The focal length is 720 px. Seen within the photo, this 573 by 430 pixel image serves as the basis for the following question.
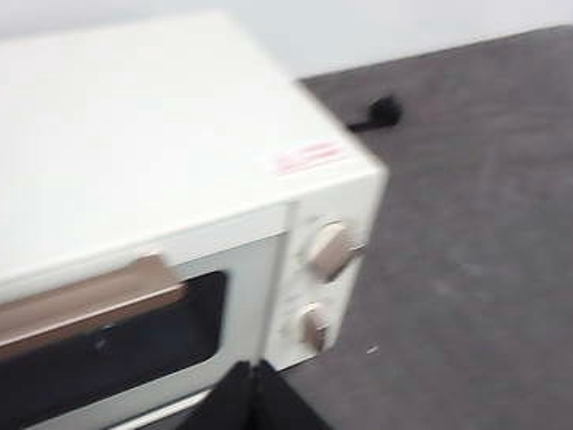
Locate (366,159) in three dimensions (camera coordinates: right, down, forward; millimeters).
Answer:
(47, -33, 430)

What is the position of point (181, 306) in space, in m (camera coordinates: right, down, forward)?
(-0.061, 0.053, 0.417)

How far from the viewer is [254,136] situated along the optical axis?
1.410 feet

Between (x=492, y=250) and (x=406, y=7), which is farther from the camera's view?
(x=406, y=7)

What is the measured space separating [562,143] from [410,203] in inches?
9.32

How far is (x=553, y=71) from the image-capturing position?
988 millimetres

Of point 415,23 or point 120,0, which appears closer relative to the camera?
point 120,0

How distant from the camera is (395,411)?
21.62 inches

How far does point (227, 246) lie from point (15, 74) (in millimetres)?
178

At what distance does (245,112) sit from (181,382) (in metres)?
0.18

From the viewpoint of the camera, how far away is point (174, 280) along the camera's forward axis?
35.4 centimetres

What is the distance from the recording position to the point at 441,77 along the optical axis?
3.066 feet

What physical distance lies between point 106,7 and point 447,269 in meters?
0.41

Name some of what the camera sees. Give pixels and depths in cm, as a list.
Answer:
- oven [50, 222]: 35.2 cm

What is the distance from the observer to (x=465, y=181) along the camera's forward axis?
2.553 ft

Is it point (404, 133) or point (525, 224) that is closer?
point (525, 224)

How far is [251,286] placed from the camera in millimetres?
440

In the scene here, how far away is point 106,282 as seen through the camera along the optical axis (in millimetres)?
345
